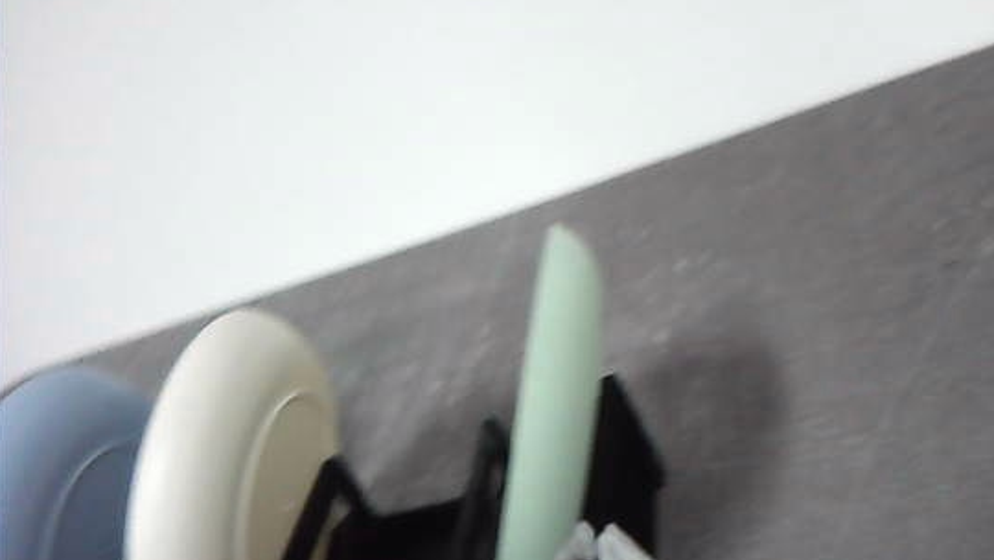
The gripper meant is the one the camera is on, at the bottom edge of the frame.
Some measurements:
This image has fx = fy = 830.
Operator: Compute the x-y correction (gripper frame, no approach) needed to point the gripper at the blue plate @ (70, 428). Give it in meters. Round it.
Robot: It's 0.27 meters to the left and 0.10 meters down in the gripper's frame.
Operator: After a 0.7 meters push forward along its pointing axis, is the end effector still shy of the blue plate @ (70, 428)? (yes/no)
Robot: No.
